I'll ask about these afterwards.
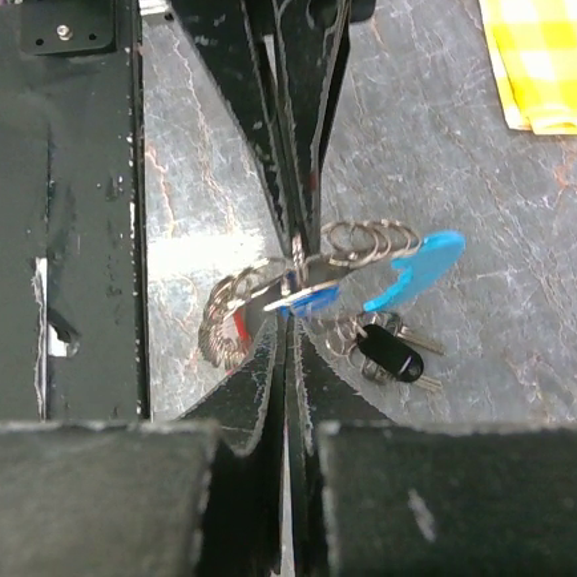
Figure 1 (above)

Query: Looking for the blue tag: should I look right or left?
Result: right
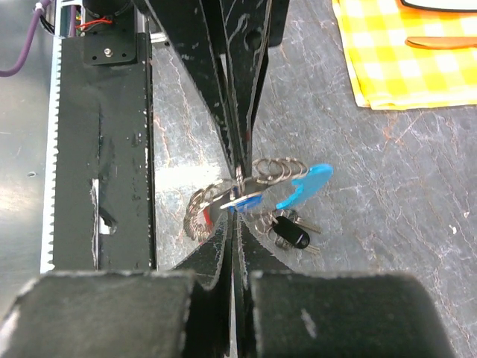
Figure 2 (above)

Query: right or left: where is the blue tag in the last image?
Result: right
